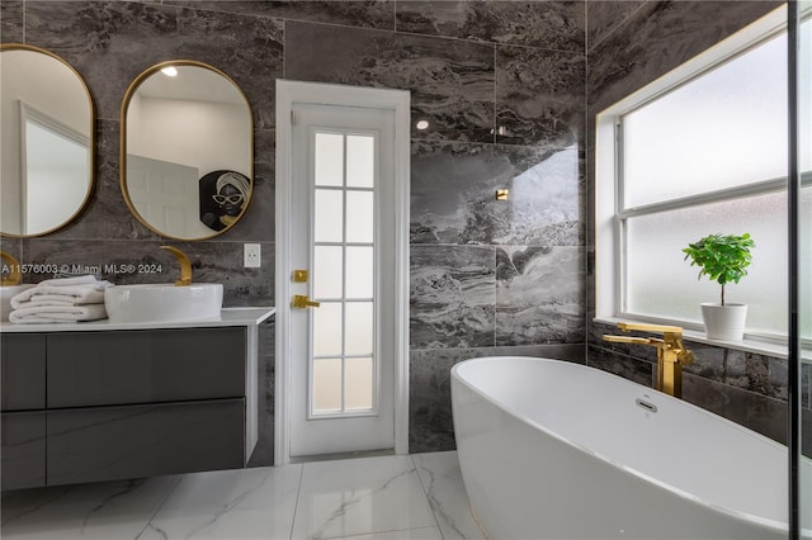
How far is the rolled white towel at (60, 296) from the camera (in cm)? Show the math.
Opposite edges: (12, 297), (104, 292)
Physical span ≈ 35.9 cm
Apparent span = √((104 − 12)² + (297 − 292)²) = 92 px
Focal length ≈ 370 px
Depth = focal length × physical span ÷ apparent span = 370 × 35.9 ÷ 92 = 144.4 cm
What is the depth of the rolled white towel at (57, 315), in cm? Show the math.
Opposite edges: (9, 316), (106, 313)
Physical span ≈ 37.2 cm
Apparent span = √((106 − 9)² + (316 − 313)²) = 97 px
Depth = focal length × physical span ÷ apparent span = 370 × 37.2 ÷ 97 = 141.9 cm
